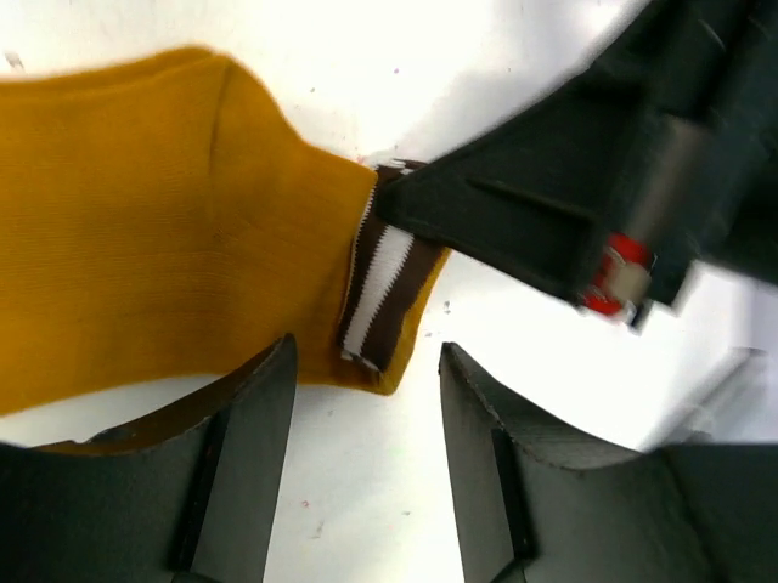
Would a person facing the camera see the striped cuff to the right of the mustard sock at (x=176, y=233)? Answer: no
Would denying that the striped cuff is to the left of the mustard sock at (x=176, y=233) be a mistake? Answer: no
